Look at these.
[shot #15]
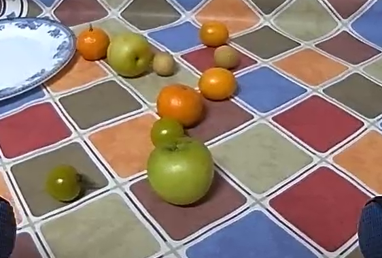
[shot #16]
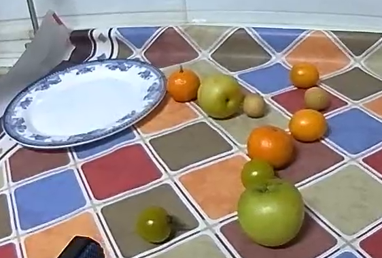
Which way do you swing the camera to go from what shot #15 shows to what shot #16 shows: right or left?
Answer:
Left.
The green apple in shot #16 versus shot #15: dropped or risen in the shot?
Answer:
Dropped.
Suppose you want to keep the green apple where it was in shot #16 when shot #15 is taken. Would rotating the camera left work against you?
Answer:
No.
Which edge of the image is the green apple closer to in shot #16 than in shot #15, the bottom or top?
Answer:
Bottom.
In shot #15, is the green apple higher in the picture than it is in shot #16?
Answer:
Yes.
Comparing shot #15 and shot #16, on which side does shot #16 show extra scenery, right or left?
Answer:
Left.
